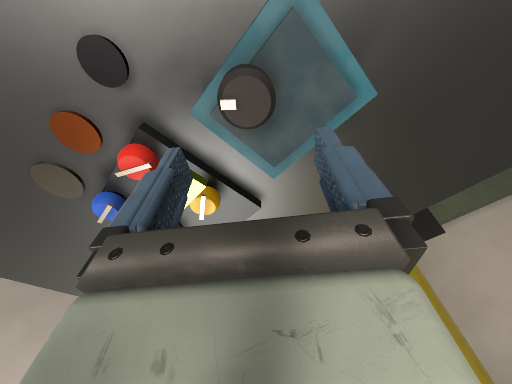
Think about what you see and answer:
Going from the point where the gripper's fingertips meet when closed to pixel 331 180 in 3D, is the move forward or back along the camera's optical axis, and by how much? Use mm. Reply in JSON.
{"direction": "back", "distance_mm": 36}

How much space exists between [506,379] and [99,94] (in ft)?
7.713

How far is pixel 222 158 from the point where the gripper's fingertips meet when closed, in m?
0.275

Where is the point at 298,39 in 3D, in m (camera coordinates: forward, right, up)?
(0.210, 0.044, 0.157)

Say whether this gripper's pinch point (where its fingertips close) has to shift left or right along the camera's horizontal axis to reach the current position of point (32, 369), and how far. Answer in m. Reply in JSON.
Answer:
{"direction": "left", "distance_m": 0.044}

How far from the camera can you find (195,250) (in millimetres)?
63

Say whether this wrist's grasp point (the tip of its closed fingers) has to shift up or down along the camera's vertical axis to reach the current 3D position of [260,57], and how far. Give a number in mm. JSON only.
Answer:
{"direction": "up", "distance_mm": 118}

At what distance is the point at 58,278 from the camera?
73.9 centimetres

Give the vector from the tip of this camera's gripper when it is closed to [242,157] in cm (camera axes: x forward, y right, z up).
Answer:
(26.4, -2.3, 4.3)

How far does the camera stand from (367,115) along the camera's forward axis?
361 mm

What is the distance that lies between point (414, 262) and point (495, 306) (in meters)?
2.194

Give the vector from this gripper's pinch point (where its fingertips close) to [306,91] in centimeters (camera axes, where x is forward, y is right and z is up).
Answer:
(9.2, 6.5, 9.2)

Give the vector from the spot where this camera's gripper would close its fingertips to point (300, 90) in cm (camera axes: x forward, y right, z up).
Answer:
(9.1, 5.8, 9.3)

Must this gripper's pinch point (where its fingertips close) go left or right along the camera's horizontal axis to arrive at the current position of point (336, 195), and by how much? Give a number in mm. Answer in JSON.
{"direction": "right", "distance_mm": 48}

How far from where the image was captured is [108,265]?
6.4 cm

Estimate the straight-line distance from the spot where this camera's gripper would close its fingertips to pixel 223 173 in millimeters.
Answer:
297

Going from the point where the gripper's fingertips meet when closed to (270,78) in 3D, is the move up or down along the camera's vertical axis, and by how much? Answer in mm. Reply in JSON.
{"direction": "up", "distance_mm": 102}

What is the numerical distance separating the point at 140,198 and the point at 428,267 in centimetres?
236.3

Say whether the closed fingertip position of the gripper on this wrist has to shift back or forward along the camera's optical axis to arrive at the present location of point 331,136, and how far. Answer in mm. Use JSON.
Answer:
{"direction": "back", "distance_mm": 26}

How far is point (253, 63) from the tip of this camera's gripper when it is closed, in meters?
0.135
